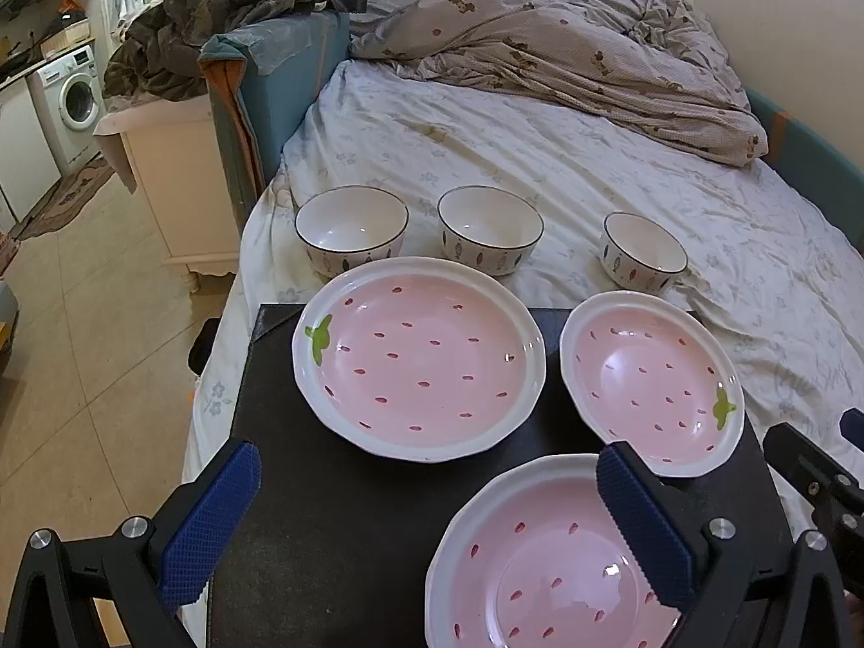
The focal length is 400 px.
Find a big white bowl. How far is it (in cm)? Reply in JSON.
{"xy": [347, 228], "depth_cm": 41.8}
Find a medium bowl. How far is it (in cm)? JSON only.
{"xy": [658, 251], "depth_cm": 42.7}
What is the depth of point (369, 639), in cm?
18.4
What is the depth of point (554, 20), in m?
0.779
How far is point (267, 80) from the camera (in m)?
0.400
